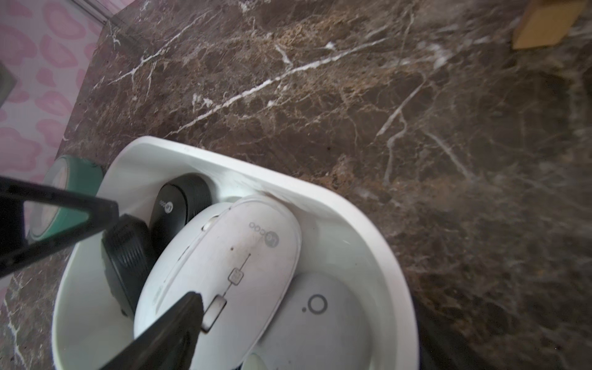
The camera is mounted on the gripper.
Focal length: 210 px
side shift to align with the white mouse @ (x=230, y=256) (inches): 1.4 to the left
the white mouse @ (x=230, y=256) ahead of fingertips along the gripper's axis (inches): 0.9
